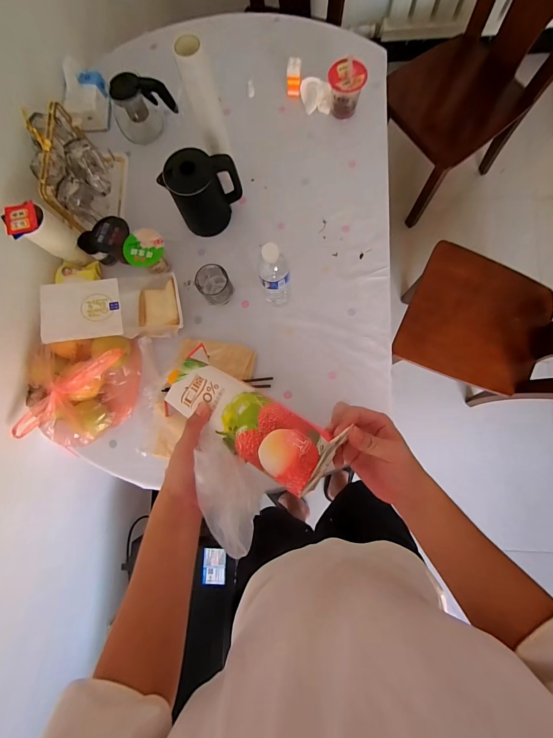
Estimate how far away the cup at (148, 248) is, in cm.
79.0
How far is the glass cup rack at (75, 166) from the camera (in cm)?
78.8
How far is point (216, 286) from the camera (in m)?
0.74
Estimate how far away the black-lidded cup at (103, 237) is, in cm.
80.2
